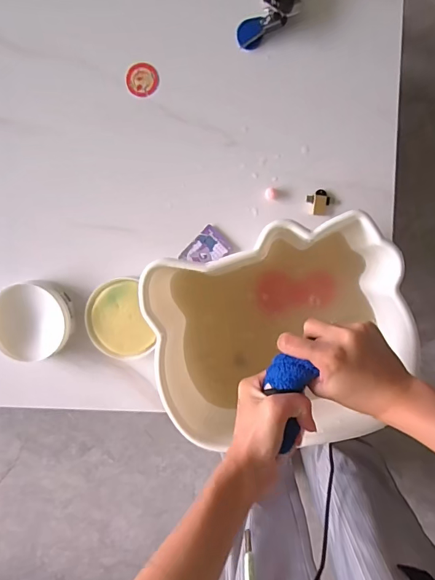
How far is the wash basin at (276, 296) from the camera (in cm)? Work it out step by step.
Edge pixels: (154, 368), (413, 317)
Physical size ≈ 30.6 cm
Apparent size = √((413 - 154)² + (368 - 317)²) = 264 px
Focal length ≈ 410 px
Distance = focal length × physical size / apparent size = 410 × 30.6 / 264 = 47.5 cm
